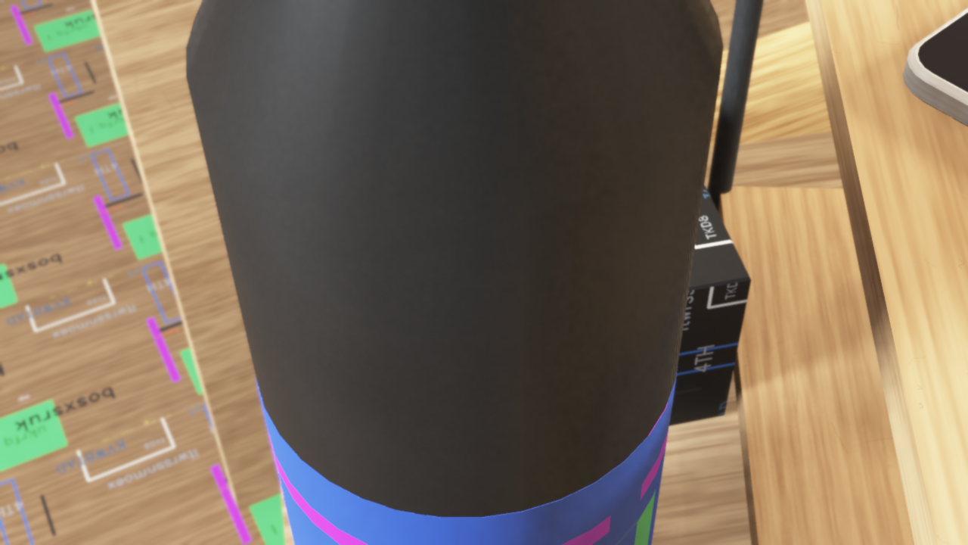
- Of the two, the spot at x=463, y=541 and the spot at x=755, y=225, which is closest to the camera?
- The spot at x=463, y=541
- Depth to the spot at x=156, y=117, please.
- About 83.4 cm
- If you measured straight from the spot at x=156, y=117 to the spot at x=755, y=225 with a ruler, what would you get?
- About 47.0 cm
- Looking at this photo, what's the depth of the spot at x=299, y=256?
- About 19.9 cm
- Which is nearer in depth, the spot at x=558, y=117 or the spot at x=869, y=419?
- The spot at x=558, y=117
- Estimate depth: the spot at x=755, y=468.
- About 41.8 cm
